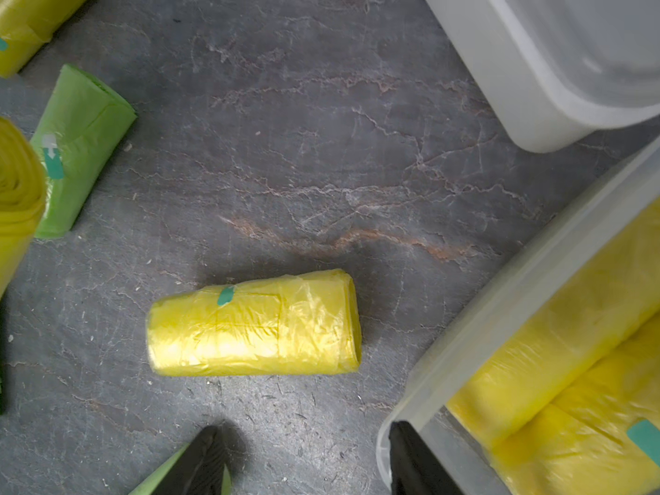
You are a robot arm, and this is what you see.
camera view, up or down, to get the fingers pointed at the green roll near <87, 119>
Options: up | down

up

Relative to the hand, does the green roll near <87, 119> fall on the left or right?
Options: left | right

left

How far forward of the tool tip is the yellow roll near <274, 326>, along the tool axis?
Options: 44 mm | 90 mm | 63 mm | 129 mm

90 mm

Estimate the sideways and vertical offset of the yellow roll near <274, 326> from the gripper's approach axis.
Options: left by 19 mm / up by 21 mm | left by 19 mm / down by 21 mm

left by 19 mm / down by 21 mm

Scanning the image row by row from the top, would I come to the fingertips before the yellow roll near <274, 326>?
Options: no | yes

no

